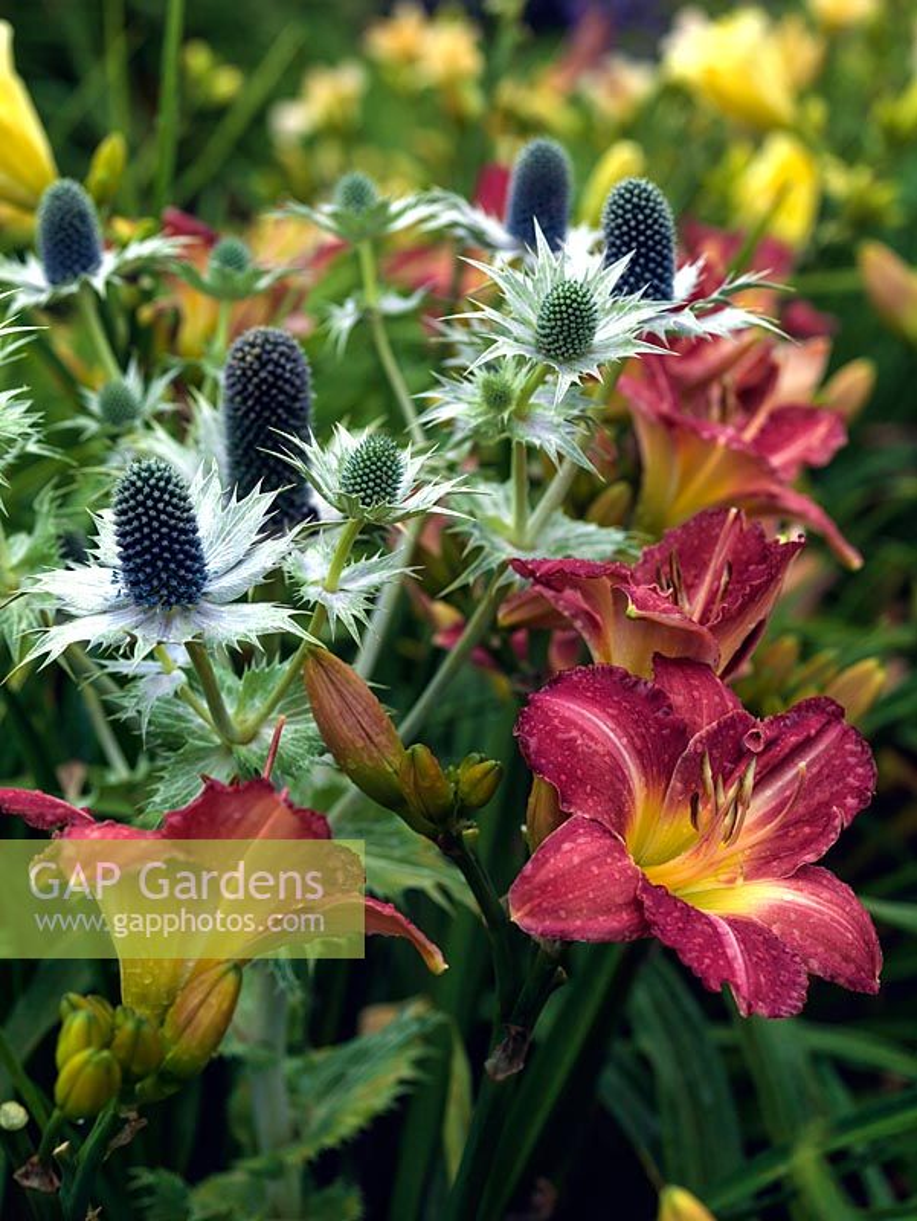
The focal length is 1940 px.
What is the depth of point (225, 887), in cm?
52.3
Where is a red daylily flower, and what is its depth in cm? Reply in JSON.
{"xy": [699, 829], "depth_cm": 55.2}
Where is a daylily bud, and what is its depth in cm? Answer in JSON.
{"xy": [354, 727], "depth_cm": 53.8}
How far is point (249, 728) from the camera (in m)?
0.565
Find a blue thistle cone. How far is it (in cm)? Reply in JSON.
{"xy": [266, 417], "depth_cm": 59.1}
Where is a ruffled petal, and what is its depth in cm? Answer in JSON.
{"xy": [812, 924], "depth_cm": 53.1}
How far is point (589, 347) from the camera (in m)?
0.549
